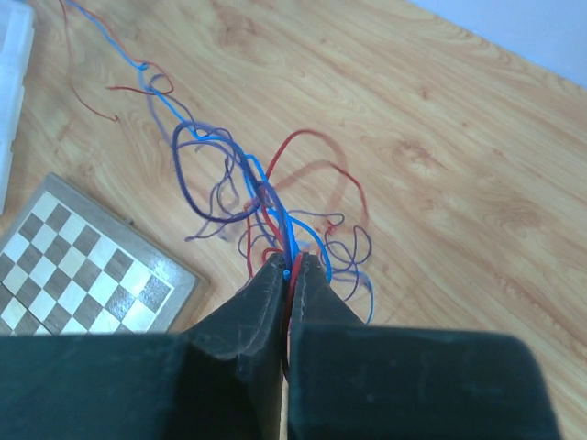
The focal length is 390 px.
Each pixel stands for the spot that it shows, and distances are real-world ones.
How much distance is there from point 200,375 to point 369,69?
0.461 meters

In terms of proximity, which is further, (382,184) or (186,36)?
(186,36)

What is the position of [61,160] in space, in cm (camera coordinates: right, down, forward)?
(-32.8, -8.4, 56.2)

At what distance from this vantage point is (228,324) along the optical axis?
0.267ft

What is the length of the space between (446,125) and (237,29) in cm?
31.4

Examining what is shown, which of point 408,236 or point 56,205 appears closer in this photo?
point 408,236

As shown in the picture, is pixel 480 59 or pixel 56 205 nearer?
pixel 480 59

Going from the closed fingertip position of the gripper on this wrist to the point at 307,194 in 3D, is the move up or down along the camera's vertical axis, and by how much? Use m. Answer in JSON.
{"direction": "up", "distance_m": 0.044}

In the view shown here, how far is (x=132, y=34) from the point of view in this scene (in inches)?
23.58

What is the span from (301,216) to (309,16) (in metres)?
0.270

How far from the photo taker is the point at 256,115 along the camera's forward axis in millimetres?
480

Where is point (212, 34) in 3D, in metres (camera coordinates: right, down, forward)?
(-0.113, -0.258, 0.547)

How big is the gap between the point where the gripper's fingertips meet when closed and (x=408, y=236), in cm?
25.8

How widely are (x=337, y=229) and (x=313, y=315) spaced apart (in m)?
0.323

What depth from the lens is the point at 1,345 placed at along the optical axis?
0.111 feet

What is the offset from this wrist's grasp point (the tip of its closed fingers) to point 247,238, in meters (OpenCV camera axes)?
(-0.049, 0.004, 0.285)

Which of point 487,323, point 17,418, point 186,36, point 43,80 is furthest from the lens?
point 43,80

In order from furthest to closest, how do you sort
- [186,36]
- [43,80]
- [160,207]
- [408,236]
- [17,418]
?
[43,80] → [186,36] → [160,207] → [408,236] → [17,418]

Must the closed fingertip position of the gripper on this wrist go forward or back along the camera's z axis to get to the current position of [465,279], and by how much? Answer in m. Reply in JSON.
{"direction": "forward", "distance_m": 0.204}

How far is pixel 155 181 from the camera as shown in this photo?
1.636ft

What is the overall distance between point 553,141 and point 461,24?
0.167 metres

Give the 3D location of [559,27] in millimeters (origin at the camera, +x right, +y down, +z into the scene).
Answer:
(239, -172, 341)

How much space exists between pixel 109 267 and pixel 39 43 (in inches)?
18.28

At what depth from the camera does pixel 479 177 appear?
37.6 centimetres

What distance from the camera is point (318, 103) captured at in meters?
0.458

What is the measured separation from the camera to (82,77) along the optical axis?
0.605m

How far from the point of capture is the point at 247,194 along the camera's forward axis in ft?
1.482
